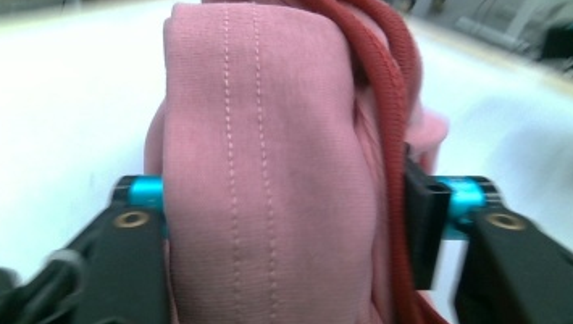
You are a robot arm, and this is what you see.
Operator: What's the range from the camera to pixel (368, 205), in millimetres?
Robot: 80 mm
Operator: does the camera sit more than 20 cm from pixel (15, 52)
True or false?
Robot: true
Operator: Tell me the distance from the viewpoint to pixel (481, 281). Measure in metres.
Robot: 0.069 m
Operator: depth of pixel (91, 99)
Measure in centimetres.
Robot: 21.4 cm
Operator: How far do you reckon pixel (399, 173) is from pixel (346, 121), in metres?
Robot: 0.019 m
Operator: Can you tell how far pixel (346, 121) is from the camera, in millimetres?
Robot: 83 mm
